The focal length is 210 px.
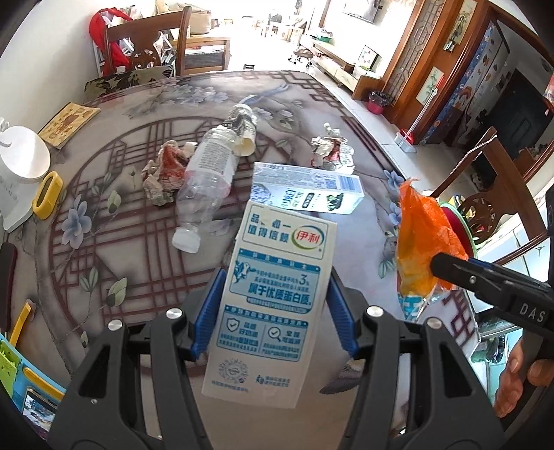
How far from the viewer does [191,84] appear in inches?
17.31

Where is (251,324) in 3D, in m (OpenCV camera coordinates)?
(-0.012, 0.051, 0.092)

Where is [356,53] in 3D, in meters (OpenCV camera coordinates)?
(1.190, -2.402, 2.255)

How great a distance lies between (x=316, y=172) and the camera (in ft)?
0.877

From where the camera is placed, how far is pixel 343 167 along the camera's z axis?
0.317 m

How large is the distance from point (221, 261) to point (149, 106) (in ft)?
1.304

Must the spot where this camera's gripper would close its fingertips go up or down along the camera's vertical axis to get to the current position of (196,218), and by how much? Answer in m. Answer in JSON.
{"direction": "up", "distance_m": 0.034}

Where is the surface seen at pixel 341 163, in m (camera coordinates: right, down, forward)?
(0.101, -0.082, 0.306)

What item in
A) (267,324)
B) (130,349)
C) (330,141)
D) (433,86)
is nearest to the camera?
(130,349)

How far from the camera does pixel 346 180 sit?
0.893 ft

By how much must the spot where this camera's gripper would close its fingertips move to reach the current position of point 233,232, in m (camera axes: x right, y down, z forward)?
(-0.051, -0.016, 0.128)

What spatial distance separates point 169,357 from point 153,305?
0.182 meters

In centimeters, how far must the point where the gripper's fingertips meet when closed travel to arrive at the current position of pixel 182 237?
12.9

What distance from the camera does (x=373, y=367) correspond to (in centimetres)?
4.7

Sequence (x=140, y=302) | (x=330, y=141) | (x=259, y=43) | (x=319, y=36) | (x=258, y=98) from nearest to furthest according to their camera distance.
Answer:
1. (x=140, y=302)
2. (x=330, y=141)
3. (x=258, y=98)
4. (x=319, y=36)
5. (x=259, y=43)

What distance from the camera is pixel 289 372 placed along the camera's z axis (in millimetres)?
88

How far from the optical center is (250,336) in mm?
91

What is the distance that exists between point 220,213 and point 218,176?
5.2 cm

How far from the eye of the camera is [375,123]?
2019mm

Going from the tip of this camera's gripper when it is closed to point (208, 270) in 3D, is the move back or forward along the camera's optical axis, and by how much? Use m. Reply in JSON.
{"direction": "forward", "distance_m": 0.097}

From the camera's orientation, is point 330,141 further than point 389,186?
No

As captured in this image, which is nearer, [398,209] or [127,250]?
[127,250]

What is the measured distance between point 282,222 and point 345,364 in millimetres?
205

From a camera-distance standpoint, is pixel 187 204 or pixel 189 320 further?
pixel 187 204

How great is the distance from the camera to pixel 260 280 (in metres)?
0.098

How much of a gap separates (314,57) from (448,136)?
7.762 feet

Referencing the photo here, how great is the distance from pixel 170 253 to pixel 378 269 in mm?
271
